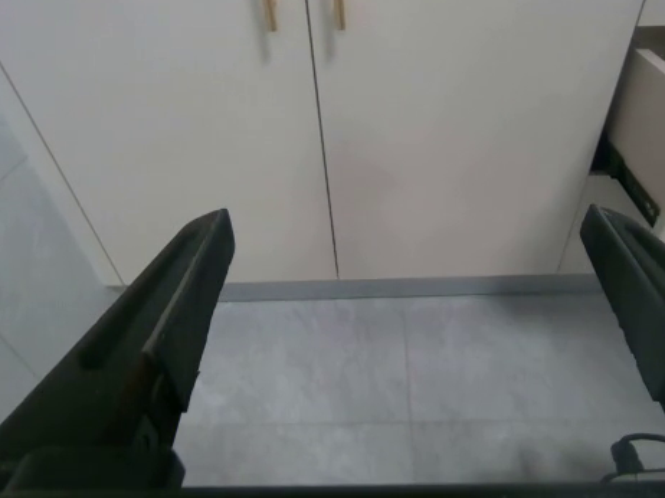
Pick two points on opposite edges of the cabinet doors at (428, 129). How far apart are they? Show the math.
Real size ≈ 40.7 cm
Edge pixels: (323, 129), (599, 129)
Apparent size = 599 − 323 = 276 px
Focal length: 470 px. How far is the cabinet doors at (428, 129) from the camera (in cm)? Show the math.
Distance from the camera = focal length × real size / apparent size = 470 × 40.7 / 276 = 69.3 cm
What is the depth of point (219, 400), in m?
0.832
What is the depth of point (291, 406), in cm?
82.3
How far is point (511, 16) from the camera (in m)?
0.569
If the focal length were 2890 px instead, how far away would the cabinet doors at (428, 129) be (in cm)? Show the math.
Distance from the camera = focal length × real size / apparent size = 2890 × 40.7 / 276 = 426.2 cm
